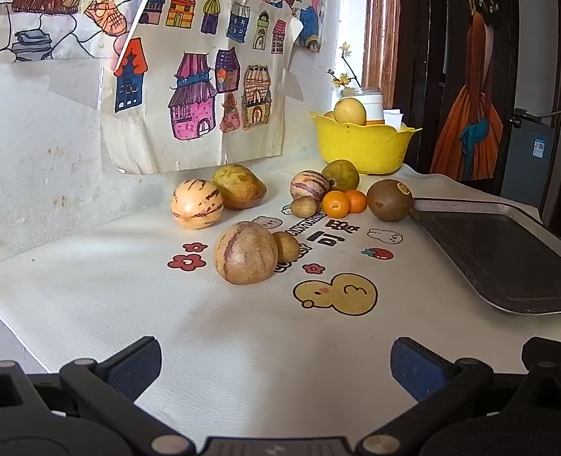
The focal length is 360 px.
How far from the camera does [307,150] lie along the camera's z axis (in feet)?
2.412

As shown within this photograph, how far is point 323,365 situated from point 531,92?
2.596m

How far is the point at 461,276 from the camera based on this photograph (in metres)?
0.303

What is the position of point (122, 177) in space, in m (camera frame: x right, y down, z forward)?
(-0.173, -0.058, 0.365)

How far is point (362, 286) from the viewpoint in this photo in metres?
0.278

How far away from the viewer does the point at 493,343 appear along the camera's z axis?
0.210m

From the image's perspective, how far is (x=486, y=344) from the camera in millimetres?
209

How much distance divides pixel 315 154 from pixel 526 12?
2.311m

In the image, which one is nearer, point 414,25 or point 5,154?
point 5,154

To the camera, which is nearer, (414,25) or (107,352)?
(107,352)

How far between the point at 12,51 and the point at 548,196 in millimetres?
2752

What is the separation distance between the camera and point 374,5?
0.668m

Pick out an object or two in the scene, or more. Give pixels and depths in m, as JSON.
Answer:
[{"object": "mat", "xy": [174, 329], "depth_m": 0.209}]

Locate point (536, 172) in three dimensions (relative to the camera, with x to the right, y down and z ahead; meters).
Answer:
(1.437, -0.341, 1.637)

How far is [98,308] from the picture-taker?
21.7cm

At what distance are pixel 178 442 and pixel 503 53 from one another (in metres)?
1.608

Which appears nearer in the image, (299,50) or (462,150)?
(299,50)

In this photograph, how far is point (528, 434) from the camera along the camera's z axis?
4.9 centimetres
